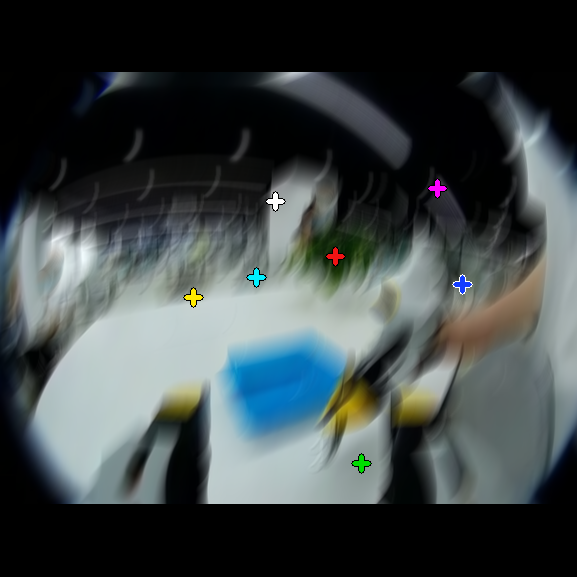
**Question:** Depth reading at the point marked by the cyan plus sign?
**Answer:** The point marked by the cyan plus sign has a depth from the camera of 3.61m.

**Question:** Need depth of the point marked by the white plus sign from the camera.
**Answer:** The z-distance from the camera to the point marked by the white plus sign is 3.08m.

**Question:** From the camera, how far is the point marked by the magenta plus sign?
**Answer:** The distance from the camera to the point marked by the magenta plus sign is 2.34m.

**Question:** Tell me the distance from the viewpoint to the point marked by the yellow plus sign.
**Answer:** Looking through the camera, the point marked by the yellow plus sign is about 0.84m away.

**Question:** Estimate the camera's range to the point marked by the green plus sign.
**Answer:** Measured from the camera, the point marked by the green plus sign is 0.16m away.

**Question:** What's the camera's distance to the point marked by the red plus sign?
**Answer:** Relative to the camera, the point marked by the red plus sign sits at a depth of 0.69m.

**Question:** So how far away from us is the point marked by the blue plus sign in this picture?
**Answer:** The range from the camera to the point marked by the blue plus sign is 3.83m.

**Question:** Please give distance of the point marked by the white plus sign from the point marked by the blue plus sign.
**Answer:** A string stretched from the point marked by the white plus sign to the point marked by the blue plus sign would measure 5.21m.

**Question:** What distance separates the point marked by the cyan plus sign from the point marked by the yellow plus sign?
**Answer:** distance from the point marked by the cyan plus sign to the point marked by the yellow plus sign is roughly 2.83m

